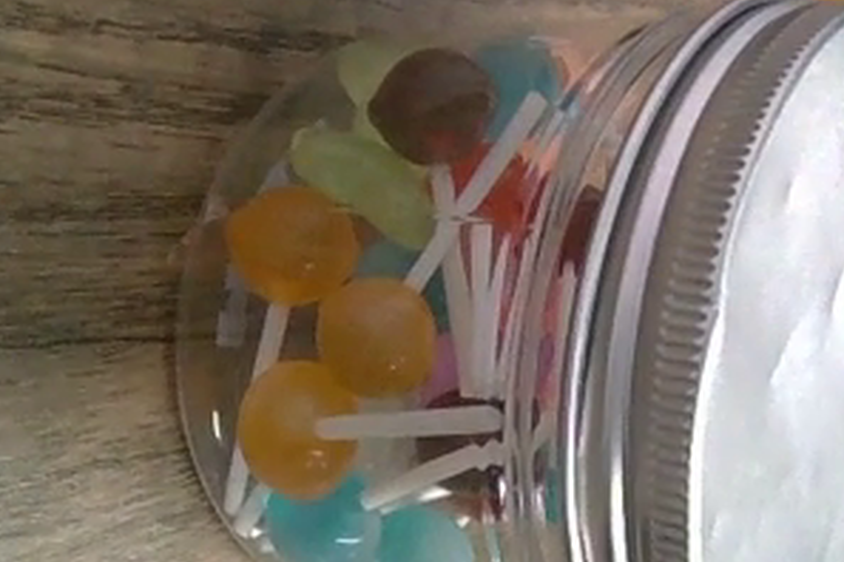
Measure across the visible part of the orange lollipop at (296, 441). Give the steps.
Actual size ≈ 1.5 cm
Edges: (296, 361), (296, 498)
Apparent size = 498 - 361 = 137 px
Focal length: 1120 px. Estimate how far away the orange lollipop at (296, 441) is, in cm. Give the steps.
Distance = focal length · actual size / apparent size = 1120 · 1.5 / 137 = 12.3 cm
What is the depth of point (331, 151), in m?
0.129
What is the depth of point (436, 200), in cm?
11.7
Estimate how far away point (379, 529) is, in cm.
12.0
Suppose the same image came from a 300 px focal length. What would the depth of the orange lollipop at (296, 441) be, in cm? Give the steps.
Distance = focal length · actual size / apparent size = 300 · 1.5 / 137 = 3.3 cm
